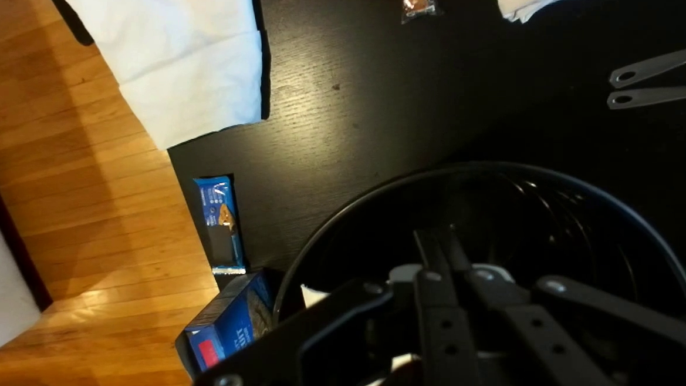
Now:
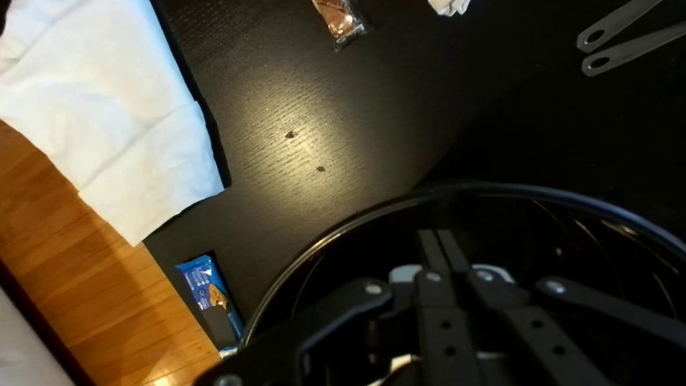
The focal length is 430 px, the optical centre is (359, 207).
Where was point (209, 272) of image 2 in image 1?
[224, 193]
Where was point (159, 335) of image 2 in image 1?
[120, 246]
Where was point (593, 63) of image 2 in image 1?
[618, 98]
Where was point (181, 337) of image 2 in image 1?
[142, 254]
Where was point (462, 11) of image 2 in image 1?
[523, 20]
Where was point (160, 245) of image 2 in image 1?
[184, 155]
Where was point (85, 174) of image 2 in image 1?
[132, 70]
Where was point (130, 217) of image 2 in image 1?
[165, 122]
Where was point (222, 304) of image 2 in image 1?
[229, 225]
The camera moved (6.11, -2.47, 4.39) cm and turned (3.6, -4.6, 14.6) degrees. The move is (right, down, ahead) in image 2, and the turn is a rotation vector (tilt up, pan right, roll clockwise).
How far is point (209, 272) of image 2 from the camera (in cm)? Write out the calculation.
Match in image 1: (224, 193)
Lens distortion: small
Without the rotation = (224, 193) rotated by (-3.6, 4.6, -14.6) degrees = (265, 249)
Shift in x = 265 - 209 = 56 px
Pixels from centre = 265 - 359 = -94 px
Depth = (focal length × move right - pixels from centre × move ahead) / shift = (430 × 6.11 - (-94) × 4.39) / 56 = (2627.3 - (-412.66)) / 56 = 3039.96 / 56 = 54.3 cm
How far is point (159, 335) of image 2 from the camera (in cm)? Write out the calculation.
Match in image 1: (120, 246)
Lens distortion: small
Without the rotation = (120, 246) rotated by (-3.6, 4.6, -14.6) degrees = (181, 324)
Shift in x = 181 - 159 = 22 px
Pixels from centre = 181 - 359 = -178 px
Depth = (focal length × move right - pixels from centre × move ahead) / shift = (430 × 6.11 - (-178) × 4.39) / 22 = (2627.3 - (-781.42)) / 22 = 3408.72 / 22 = 154.9 cm
